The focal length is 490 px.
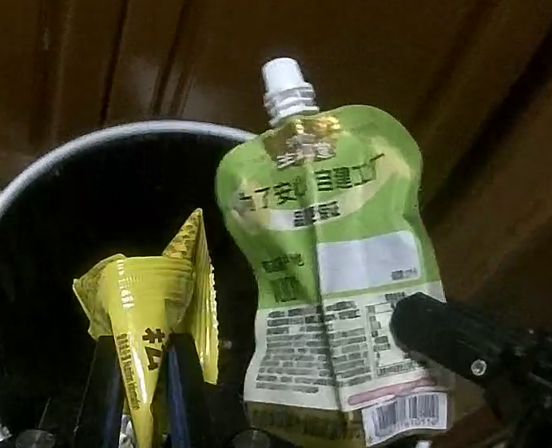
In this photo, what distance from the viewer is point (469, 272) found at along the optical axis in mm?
658

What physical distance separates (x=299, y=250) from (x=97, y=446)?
11.6 centimetres

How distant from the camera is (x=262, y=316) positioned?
19.1cm

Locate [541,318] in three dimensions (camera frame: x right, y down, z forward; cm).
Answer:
(38.6, 12.6, 62.0)

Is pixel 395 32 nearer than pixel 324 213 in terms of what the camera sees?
No

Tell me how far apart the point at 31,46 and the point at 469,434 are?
2.242 ft

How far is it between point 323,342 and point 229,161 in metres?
0.079

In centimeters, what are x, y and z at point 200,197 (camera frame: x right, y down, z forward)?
(-4.2, -1.4, 26.9)

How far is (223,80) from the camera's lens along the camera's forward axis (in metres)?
0.565

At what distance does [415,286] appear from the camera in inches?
6.54

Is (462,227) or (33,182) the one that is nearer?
(33,182)

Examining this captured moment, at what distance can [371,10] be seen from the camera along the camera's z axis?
1.601 feet

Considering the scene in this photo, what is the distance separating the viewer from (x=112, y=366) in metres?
0.097

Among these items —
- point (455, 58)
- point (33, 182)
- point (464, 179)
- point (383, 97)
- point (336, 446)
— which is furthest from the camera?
point (464, 179)

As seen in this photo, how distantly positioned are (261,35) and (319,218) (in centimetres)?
40.3

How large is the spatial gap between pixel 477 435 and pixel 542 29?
1.424 ft

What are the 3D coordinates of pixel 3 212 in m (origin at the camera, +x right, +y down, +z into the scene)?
(-0.104, -0.005, 0.169)

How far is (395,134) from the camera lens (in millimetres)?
172

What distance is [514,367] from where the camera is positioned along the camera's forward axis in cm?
13.4

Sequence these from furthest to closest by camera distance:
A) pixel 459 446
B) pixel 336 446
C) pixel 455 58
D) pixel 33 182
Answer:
pixel 455 58 → pixel 459 446 → pixel 33 182 → pixel 336 446

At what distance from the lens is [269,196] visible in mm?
186

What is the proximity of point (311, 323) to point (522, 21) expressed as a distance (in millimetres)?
475

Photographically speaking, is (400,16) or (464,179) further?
(464,179)
